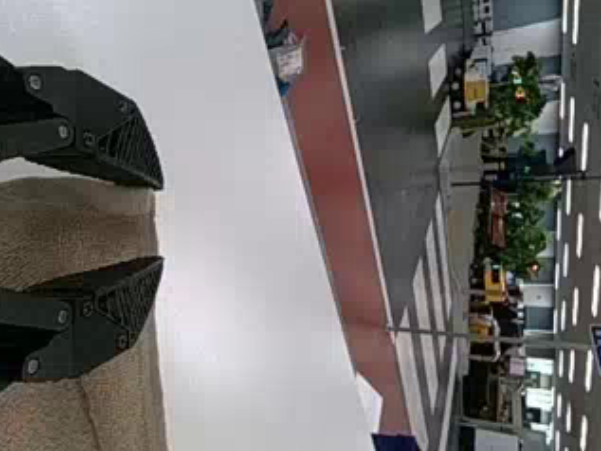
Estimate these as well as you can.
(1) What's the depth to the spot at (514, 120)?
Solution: Approximately 8170 millimetres.
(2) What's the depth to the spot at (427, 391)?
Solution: Approximately 5353 millimetres.
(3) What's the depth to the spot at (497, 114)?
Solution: Approximately 8089 millimetres.
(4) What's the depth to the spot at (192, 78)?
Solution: Approximately 313 millimetres.
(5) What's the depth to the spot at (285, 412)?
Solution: Approximately 433 millimetres.
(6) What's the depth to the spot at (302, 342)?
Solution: Approximately 466 millimetres.
